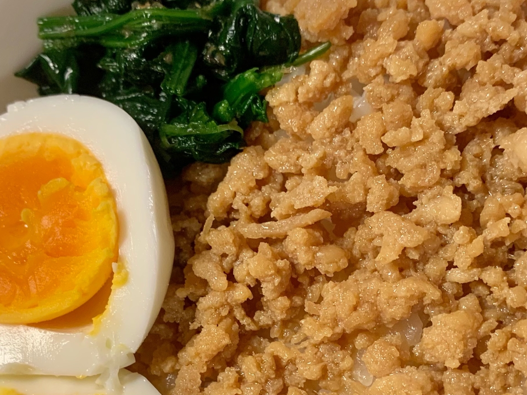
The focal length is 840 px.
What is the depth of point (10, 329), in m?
0.133
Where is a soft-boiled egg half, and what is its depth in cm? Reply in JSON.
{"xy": [26, 244], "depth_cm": 13.2}
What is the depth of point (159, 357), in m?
0.138
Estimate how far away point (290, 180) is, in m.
0.132
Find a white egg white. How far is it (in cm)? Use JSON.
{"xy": [24, 345], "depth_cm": 13.2}
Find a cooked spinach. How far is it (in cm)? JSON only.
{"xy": [169, 55], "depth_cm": 14.4}
